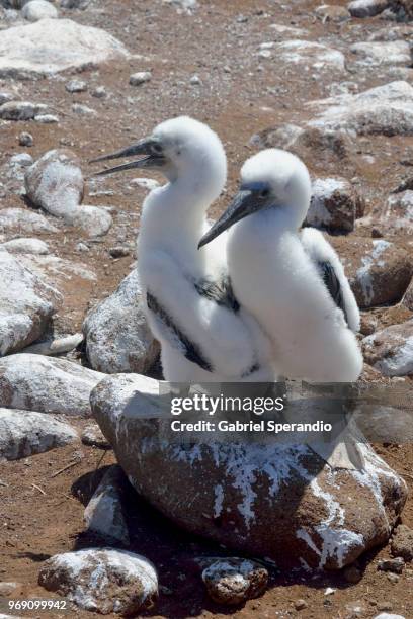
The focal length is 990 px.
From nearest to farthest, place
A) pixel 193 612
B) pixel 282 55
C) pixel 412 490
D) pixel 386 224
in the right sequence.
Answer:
pixel 193 612 → pixel 412 490 → pixel 386 224 → pixel 282 55

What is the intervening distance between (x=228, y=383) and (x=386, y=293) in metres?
2.68

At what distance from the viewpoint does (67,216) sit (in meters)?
8.30

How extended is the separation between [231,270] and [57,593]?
1.68m

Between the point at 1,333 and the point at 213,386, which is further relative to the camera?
the point at 1,333

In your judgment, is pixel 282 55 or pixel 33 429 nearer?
pixel 33 429

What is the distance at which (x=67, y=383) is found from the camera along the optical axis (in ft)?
19.8

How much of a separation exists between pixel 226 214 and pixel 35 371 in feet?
6.20

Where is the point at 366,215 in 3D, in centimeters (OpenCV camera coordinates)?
(137, -80, 851)

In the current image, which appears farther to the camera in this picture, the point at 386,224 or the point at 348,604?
the point at 386,224

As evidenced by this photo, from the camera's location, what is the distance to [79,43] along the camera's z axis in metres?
11.7

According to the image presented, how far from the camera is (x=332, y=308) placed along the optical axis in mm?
4828

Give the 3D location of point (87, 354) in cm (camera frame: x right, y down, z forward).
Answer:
(-80, 30, 667)

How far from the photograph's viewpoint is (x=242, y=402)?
5.06 metres

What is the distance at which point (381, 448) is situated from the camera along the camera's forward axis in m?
5.82

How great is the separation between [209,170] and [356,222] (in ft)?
11.7

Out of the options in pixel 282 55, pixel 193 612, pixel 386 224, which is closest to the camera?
pixel 193 612

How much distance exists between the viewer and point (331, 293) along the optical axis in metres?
4.89

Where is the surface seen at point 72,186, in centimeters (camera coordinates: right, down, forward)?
(-114, -104, 844)

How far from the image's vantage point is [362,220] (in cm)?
838

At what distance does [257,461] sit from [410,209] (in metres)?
3.98

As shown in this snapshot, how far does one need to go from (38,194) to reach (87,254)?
0.86m

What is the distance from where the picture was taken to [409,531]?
16.6ft
